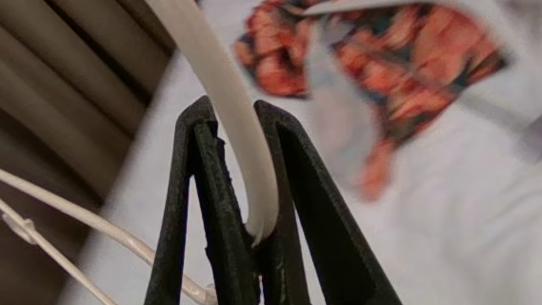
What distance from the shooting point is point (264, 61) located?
3.004ft

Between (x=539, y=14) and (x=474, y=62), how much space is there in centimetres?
9.2

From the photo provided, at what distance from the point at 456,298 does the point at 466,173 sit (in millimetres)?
151

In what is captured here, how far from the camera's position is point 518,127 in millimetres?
736

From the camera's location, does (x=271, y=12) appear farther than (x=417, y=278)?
Yes

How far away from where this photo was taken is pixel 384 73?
825 millimetres

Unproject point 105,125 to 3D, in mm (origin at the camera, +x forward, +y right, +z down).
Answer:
(1675, -470, -77)

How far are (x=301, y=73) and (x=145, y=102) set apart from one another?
0.970 metres

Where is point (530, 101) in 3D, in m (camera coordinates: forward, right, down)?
(0.744, 0.295, -0.059)

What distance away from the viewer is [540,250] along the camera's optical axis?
646 mm

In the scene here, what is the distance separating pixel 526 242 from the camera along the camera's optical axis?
657 mm

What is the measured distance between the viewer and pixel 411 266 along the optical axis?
2.285 ft

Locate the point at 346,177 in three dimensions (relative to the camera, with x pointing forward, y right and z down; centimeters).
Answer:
(78.3, 9.0, 3.1)

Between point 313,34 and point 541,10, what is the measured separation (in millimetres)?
299

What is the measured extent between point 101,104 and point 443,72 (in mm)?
1091

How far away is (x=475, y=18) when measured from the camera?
2.584ft

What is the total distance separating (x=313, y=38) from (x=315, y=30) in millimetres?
18

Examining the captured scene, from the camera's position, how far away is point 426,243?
706 mm

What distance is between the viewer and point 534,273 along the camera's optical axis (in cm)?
63.5
